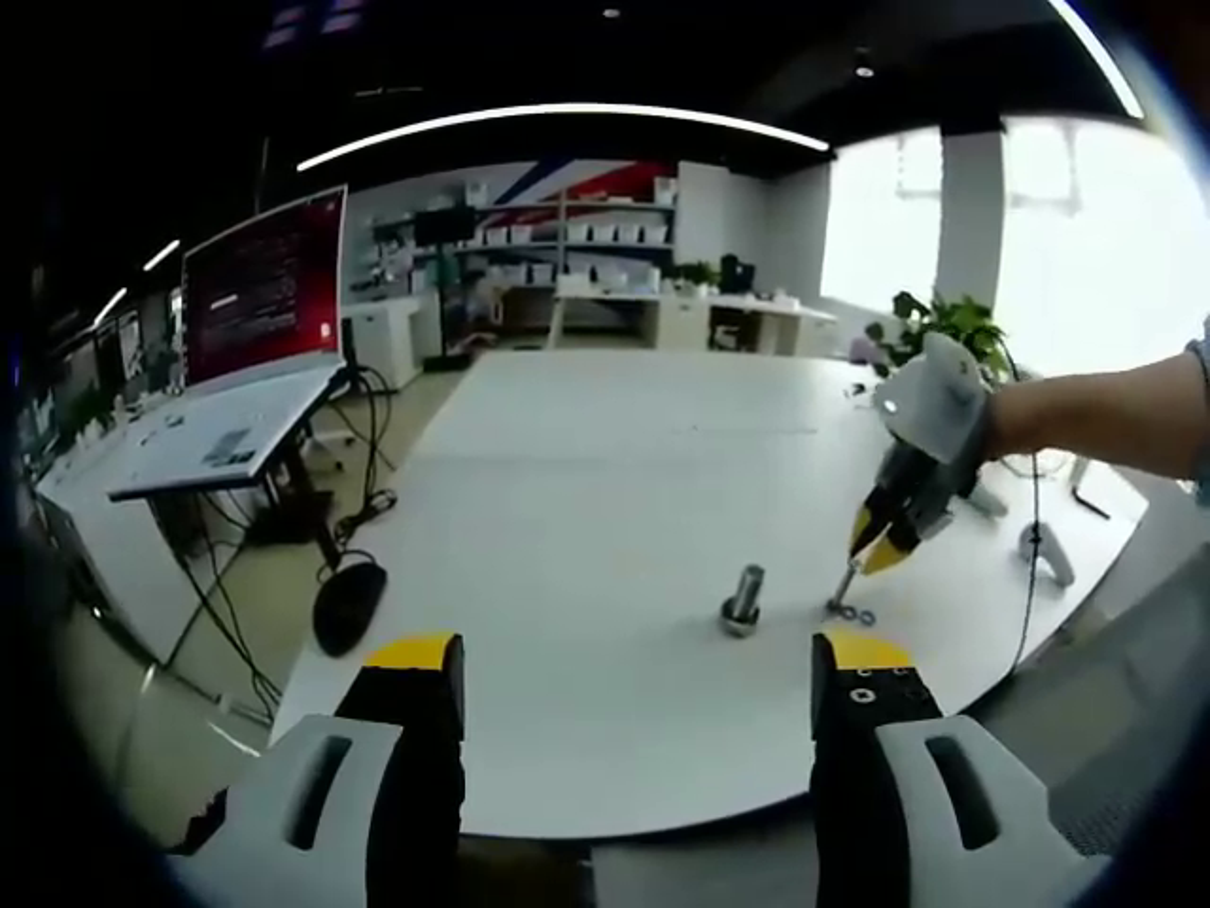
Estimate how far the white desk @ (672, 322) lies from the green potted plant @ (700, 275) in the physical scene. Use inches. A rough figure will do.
26
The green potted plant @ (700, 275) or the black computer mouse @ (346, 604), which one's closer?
black computer mouse
